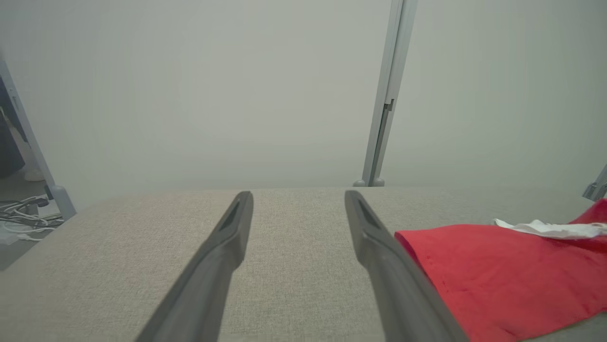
(1) At what distance from the camera does the spot at (478, 208) appear in mm?
Solution: Seen from the camera, the spot at (478, 208) lies at a depth of 408 mm.
(2) At what distance from the camera does the spot at (315, 88) appear in mm?
Solution: Seen from the camera, the spot at (315, 88) lies at a depth of 642 mm.
(3) At what distance from the camera does the spot at (354, 126) appear in mm?
Solution: Seen from the camera, the spot at (354, 126) lies at a depth of 706 mm.
(4) At what distance from the camera does the spot at (138, 99) appear in mm?
Solution: Seen from the camera, the spot at (138, 99) lies at a depth of 600 mm.
(5) At what distance from the camera does the spot at (95, 250) appear in mm?
Solution: Seen from the camera, the spot at (95, 250) lies at a depth of 288 mm.
(6) At what distance from the camera does the spot at (48, 207) appear in mm?
Solution: Seen from the camera, the spot at (48, 207) lies at a depth of 945 mm.
(7) How far does the camera sit from the spot at (207, 138) in mm?
Solution: The spot at (207, 138) lies at roughly 670 mm from the camera.
(8) What's the as-the-crow-flies distance from the spot at (315, 88) to the spot at (354, 126) in mm?
Solution: The real-world distance between the spot at (315, 88) and the spot at (354, 126) is approximately 166 mm.
